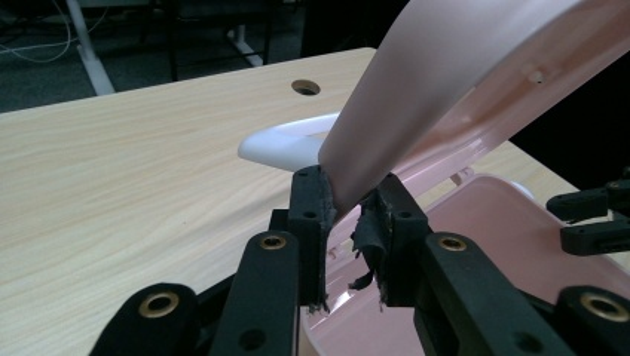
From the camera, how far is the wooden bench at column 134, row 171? 36.0 cm.
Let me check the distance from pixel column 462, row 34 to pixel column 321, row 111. 45.0 cm.
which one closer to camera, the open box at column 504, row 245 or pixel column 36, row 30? The open box at column 504, row 245.
